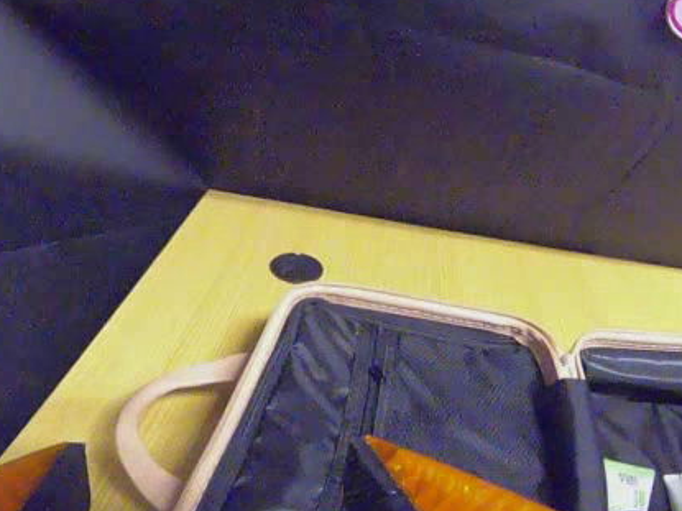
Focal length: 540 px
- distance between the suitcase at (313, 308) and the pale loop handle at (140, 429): 7 inches
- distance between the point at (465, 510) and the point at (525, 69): 18 inches
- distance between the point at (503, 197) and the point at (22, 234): 22 inches
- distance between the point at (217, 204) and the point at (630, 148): 20 inches
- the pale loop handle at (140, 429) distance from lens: 13 inches
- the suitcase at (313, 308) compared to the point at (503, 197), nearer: the suitcase at (313, 308)
